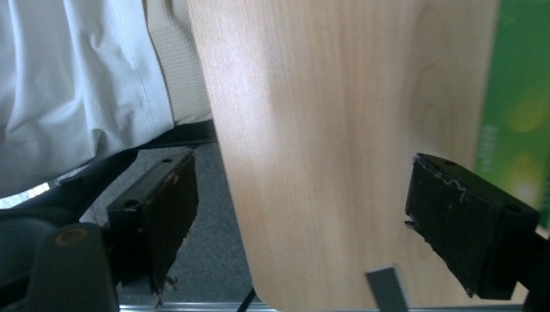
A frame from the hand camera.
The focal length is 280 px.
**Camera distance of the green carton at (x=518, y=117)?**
From the lens, the green carton at (x=518, y=117) is about 15.8 cm away.

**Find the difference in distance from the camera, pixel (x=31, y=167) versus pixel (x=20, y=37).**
Relative to pixel (x=20, y=37), pixel (x=31, y=167) is further back by 7.4 cm.

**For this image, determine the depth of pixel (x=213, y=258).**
The distance between the lens and pixel (x=213, y=258) is 101.5 cm.

